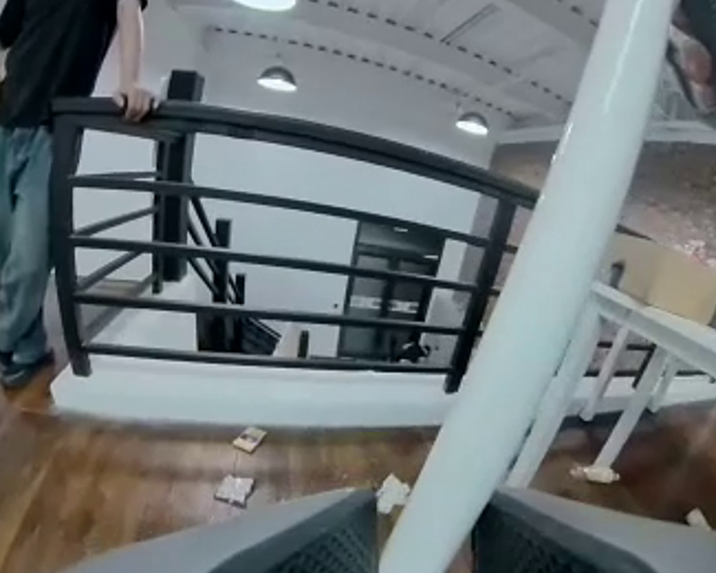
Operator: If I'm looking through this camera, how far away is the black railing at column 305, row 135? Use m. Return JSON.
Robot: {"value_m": 0.93}
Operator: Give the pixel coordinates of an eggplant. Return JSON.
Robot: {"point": null}
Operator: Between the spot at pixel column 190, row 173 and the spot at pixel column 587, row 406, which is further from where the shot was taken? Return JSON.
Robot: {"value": "spot at pixel column 190, row 173"}
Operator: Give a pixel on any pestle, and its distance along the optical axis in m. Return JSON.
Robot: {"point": null, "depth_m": null}
